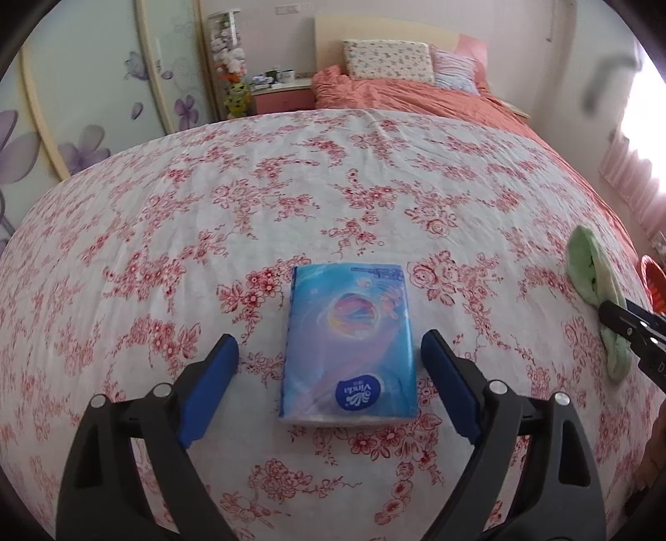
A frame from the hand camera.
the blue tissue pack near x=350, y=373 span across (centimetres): 5.0
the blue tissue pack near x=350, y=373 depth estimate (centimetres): 8.9
